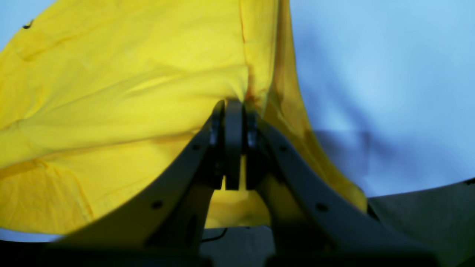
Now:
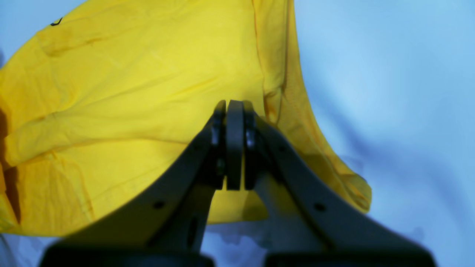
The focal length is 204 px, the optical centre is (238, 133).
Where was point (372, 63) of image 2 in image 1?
out of view
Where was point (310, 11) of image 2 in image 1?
out of view
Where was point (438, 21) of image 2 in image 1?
out of view
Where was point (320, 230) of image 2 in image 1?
on the gripper
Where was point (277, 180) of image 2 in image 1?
on the gripper
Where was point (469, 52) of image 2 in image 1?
out of view
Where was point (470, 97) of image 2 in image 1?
out of view
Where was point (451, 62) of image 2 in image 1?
out of view
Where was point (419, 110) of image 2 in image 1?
out of view
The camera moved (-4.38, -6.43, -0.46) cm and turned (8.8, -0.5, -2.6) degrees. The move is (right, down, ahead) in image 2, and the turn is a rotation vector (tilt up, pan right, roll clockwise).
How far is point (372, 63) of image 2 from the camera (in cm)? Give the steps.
Same point in image 1: out of view, so can't triangulate
Estimated depth ~ 13.7 cm
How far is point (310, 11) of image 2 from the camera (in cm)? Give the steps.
Same point in image 1: out of view, so can't triangulate
Estimated depth ~ 14.4 cm
